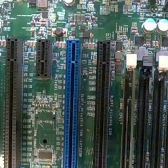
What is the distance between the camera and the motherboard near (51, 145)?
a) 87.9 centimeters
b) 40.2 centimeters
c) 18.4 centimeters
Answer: c
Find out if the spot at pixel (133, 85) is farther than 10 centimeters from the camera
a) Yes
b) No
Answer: a
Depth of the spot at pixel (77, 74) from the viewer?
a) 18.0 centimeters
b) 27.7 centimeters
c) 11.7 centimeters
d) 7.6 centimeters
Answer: a
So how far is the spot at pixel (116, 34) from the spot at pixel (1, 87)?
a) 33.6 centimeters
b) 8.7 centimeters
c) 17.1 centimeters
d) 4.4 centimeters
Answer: b
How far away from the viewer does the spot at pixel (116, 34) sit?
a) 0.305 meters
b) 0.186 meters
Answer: b
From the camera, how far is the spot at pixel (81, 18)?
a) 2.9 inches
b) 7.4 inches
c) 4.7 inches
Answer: b
